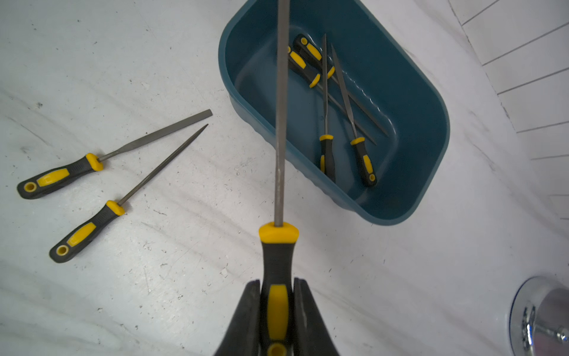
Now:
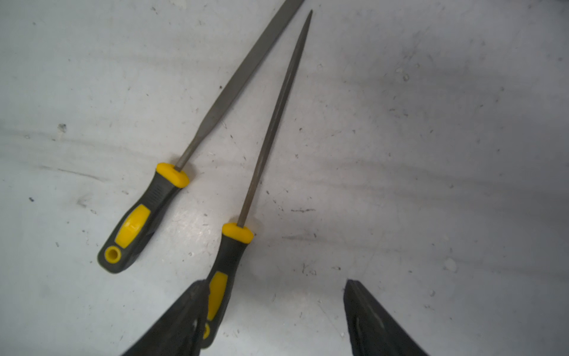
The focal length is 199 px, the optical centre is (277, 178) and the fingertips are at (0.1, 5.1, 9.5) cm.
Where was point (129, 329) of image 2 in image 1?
[7, 239]
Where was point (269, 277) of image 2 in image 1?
[122, 241]
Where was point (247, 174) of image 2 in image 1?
[138, 180]
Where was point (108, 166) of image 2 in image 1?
[56, 138]
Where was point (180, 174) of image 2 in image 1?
[99, 164]
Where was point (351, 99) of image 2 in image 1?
[209, 170]
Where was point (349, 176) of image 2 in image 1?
[192, 206]
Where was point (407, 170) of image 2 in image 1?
[221, 215]
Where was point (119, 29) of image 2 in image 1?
[105, 78]
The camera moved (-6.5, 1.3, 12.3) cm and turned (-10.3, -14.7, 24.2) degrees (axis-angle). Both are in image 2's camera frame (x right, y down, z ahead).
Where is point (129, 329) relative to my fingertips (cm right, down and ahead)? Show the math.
Same point in image 1: (7, 239)
Lens distortion: small
Corrected for the turn = (7, 239) rotated by (10.3, 14.7, -24.2) degrees = (153, 260)
Disparity in y = 260 - 329 = -69 px
Pixels from centre = 260 - 178 = 82 px
Depth = (focal length * move down - pixels from centre * move ahead) / disparity = (199 * 1.3 - 82 * 12.3) / (-69) = (258.7 - 1008.6) / (-69) = -749.9 / (-69) = 10.9 cm
Right of the camera ~ -8.1 cm
Down from the camera ~ 7.8 cm
From the fingertips = (right, down, depth) - fingertips = (-8.1, 7.8, 10.9) - (0.1, 5.1, 9.5) = (-8.2, 2.7, 1.4) cm
Would closing now pinch that exact spot? no
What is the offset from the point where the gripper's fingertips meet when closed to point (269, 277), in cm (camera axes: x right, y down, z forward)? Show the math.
Same point in image 1: (122, 241)
Lens distortion: small
Corrected for the turn = (122, 241) rotated by (10.3, 14.7, -24.2) degrees = (220, 237)
Disparity in x = 220 - 269 = -49 px
Pixels from centre = 220 - 277 = -57 px
Depth = (focal length * move right - pixels from centre * move ahead) / disparity = (199 * (-6.5) - (-57) * 12.3) / (-49) = (-1293.5 - (-701.1)) / (-49) = -592.4 / (-49) = 12.1 cm
Right of the camera ~ -0.5 cm
Down from the camera ~ 5.6 cm
From the fingertips = (right, down, depth) - fingertips = (-0.5, 5.6, 12.1) - (0.1, 5.1, 9.5) = (-0.6, 0.5, 2.6) cm
Would closing now pinch that exact spot? no
